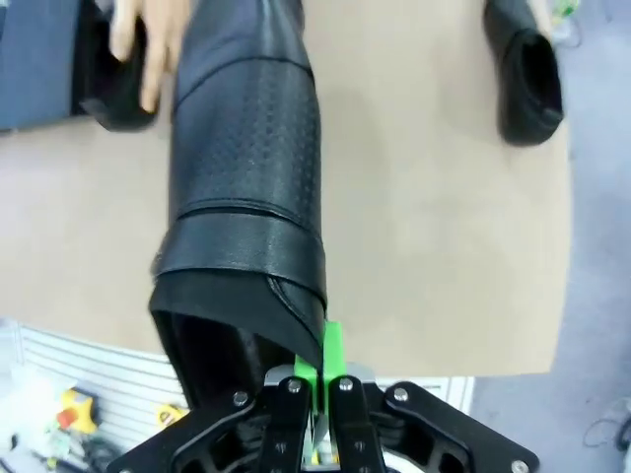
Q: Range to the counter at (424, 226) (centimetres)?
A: 41.5
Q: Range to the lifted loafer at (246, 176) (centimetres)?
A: 12.2
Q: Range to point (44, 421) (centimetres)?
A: 56.4
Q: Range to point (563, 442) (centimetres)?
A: 124.8
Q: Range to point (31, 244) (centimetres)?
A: 47.5
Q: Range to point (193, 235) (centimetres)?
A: 11.6
